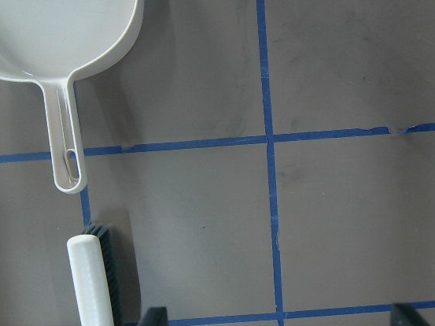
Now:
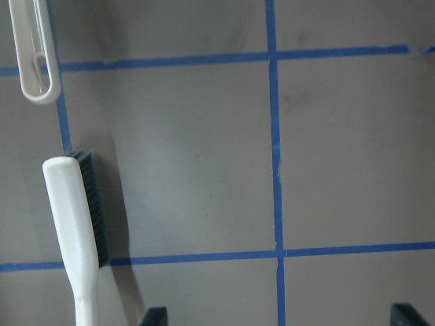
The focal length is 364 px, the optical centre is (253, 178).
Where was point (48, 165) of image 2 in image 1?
[72, 243]
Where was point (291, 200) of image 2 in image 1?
[290, 265]
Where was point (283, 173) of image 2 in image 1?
[282, 241]
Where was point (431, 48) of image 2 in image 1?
[409, 129]
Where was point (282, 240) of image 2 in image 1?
[281, 303]
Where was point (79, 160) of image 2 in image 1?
[98, 236]
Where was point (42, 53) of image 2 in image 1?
[71, 149]
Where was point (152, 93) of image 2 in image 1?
[163, 173]
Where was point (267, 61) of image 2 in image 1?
[264, 143]
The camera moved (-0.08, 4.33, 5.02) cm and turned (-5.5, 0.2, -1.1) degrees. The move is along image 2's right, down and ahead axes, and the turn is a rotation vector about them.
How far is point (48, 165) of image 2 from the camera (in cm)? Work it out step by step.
Same point in image 1: (72, 243)
Lens distortion: small
Corrected for the turn = (72, 243) rotated by (5.5, -0.2, 1.1) degrees = (72, 204)
Shift in y = 204 - 165 = 39 px
Pixels from centre = 204 - 178 = 26 px
Depth = (focal length * move down - pixels from centre * move ahead) / shift = (364 * 4.33 - 26 * 5.02) / 39 = (1576.12 - 130.52) / 39 = 1445.6 / 39 = 37.1 cm
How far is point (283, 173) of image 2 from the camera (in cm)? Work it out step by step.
Same point in image 1: (282, 241)
Lens distortion: small
Corrected for the turn = (282, 241) rotated by (5.5, -0.2, 1.1) degrees = (280, 206)
Shift in y = 206 - 173 = 33 px
Pixels from centre = 206 - 178 = 28 px
Depth = (focal length * move down - pixels from centre * move ahead) / shift = (364 * 4.33 - 28 * 5.02) / 33 = (1576.12 - 140.56) / 33 = 1435.56 / 33 = 43.5 cm
